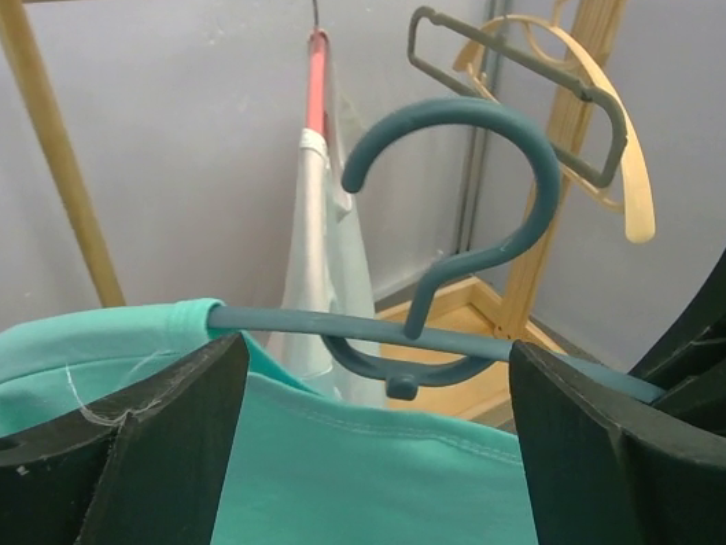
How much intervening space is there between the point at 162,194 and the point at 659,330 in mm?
729

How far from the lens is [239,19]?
0.595 m

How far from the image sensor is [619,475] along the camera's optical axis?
0.078 metres

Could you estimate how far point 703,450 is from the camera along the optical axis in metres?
0.070

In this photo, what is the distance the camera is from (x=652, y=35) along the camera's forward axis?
0.664m

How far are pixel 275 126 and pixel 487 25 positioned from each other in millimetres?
354

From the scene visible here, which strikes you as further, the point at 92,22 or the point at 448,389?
the point at 448,389

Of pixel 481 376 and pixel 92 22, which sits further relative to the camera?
pixel 481 376

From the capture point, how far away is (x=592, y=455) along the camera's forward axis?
0.089 meters

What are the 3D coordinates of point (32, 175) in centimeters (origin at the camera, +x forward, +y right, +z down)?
(54.1, -32.6, -9.6)

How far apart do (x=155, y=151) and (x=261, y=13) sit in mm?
194

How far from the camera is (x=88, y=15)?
0.509 m

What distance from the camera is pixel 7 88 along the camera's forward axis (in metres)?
0.496

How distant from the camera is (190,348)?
7.21 inches

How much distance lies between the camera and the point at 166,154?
617 mm

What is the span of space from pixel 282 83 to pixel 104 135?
8.43 inches

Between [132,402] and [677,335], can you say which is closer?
[132,402]

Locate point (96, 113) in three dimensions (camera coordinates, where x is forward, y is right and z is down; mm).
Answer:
(551, -267, -160)

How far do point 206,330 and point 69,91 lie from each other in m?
0.459

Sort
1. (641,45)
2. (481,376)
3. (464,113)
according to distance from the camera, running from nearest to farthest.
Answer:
(464,113) < (641,45) < (481,376)

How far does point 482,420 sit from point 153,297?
45.6cm

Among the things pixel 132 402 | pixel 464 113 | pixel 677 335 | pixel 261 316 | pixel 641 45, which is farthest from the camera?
pixel 641 45

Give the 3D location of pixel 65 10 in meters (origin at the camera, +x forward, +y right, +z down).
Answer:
(0.497, -0.268, -0.236)
